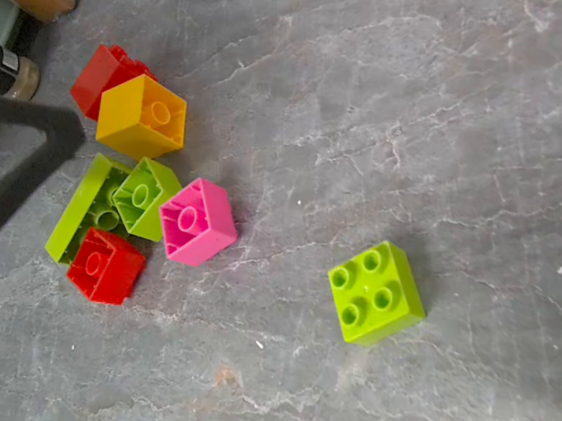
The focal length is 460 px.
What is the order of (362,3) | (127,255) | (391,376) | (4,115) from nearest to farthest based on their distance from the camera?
(391,376) < (4,115) < (362,3) < (127,255)

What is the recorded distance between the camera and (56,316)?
358 millimetres

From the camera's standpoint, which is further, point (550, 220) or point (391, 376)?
point (391, 376)

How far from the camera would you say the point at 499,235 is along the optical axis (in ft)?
0.583

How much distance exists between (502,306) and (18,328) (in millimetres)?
344

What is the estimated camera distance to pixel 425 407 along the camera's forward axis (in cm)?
17.7

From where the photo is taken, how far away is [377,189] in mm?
224

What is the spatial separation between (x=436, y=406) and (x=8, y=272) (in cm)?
35.2

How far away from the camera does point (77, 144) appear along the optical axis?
0.814ft

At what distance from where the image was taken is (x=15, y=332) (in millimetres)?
382

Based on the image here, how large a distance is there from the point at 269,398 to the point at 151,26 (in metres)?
0.280

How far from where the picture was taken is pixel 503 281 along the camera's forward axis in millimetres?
171

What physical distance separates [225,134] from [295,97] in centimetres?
5.3

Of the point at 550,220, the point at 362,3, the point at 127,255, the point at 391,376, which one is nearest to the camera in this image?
the point at 550,220

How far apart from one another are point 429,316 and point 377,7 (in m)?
0.163

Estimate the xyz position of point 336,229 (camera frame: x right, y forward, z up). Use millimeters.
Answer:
(29, 233, -9)

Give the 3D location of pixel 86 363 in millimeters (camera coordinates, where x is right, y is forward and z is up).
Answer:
(-115, 324, -91)

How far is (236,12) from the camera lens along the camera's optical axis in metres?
0.335

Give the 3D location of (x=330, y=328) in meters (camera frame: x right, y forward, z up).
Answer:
(0.024, 0.218, -0.053)

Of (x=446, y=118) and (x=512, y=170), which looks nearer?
(x=512, y=170)

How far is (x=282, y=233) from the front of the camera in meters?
0.254

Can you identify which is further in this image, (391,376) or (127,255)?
(127,255)

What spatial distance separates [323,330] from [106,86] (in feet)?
0.704
